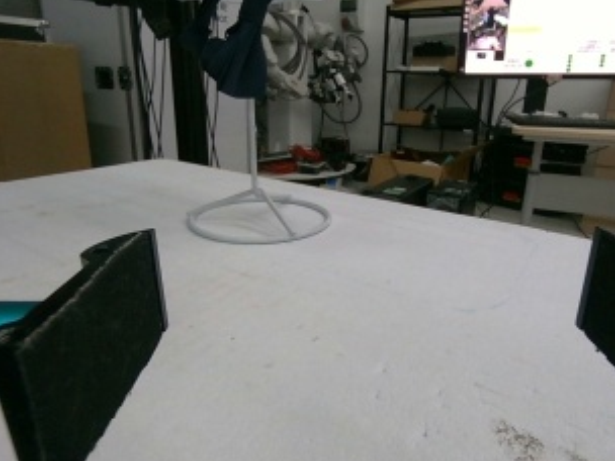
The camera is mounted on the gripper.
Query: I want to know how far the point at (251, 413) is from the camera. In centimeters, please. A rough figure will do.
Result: 19 centimeters
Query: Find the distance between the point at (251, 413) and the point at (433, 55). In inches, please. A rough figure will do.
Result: 125 inches
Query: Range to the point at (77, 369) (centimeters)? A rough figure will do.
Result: 7 centimeters
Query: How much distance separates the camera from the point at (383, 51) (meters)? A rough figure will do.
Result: 3.24 meters
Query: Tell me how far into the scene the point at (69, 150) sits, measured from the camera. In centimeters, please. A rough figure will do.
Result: 198 centimeters
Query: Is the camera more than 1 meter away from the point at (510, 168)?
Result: yes
